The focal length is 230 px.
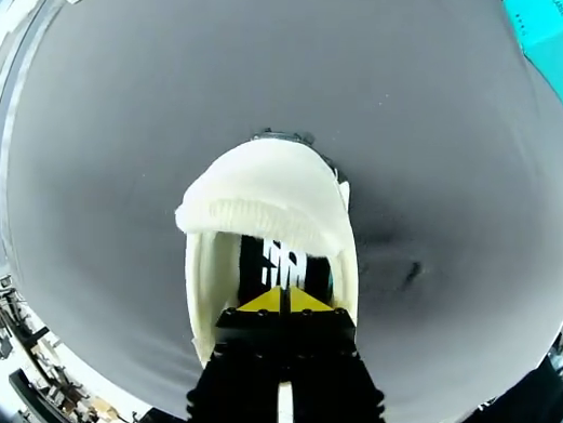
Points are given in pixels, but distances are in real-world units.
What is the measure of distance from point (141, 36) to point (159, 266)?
0.235m

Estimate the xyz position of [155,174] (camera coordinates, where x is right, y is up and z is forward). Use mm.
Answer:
(-106, 30, 167)

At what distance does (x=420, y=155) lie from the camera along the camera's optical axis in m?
0.154

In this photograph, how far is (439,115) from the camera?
14.7cm

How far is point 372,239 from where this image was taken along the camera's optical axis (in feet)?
0.542

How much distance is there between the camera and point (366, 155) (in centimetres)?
15.7

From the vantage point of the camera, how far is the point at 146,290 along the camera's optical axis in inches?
7.27

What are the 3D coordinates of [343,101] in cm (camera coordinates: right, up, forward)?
(4.6, 8.3, 15.2)

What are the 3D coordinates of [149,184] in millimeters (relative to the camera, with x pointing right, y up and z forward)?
(-112, 22, 169)

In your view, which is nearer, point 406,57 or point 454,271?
point 406,57

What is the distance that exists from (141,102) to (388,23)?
0.780 ft

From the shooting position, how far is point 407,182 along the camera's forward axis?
15.7cm

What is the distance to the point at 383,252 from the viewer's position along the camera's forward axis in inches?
6.55

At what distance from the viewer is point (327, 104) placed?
15.3 cm

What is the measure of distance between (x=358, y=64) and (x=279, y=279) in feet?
0.552

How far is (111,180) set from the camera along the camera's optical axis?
0.170 m

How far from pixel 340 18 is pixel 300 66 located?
0.067 meters

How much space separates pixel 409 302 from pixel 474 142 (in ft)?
0.534

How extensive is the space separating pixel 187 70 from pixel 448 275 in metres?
0.299

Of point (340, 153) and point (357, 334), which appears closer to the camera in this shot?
point (340, 153)
